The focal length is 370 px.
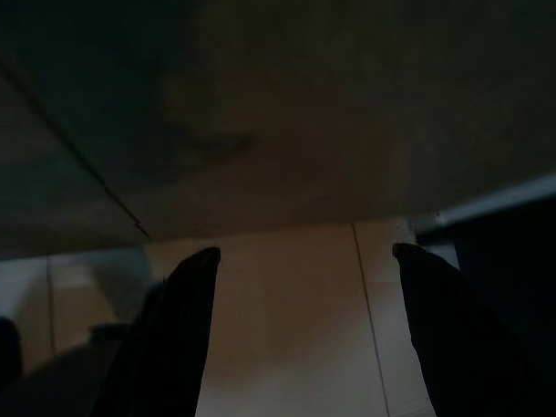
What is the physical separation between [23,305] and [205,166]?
51.4 centimetres

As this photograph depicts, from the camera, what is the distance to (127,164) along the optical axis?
24.6 cm

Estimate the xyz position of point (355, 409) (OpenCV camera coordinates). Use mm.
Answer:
(145, 377, 686)

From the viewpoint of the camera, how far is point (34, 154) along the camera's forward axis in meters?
0.21

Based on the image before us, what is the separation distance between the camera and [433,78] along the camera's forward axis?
19.0cm

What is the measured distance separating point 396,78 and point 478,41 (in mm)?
38

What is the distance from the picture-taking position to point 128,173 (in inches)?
10.40

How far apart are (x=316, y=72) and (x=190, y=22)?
0.212 ft

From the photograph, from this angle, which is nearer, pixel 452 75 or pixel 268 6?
pixel 268 6

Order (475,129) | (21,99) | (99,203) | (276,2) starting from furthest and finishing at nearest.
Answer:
(99,203) > (475,129) > (21,99) > (276,2)

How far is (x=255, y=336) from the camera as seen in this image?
666 mm

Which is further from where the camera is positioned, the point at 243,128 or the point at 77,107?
the point at 243,128

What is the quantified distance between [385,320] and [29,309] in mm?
640

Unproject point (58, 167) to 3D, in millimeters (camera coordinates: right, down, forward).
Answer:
(-141, -26, 235)

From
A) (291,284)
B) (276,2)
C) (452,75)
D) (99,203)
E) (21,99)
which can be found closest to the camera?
(276,2)

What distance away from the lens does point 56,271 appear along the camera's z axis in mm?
602

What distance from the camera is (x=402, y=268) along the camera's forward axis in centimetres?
10.6

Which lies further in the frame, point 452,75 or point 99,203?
point 99,203

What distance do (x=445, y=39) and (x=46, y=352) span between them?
69.5cm

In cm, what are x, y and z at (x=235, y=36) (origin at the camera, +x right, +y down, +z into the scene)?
(-1.6, -6.6, 13.9)

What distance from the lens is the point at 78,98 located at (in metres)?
0.16

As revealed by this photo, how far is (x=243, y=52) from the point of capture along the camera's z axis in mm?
148

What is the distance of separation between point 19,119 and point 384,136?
221mm
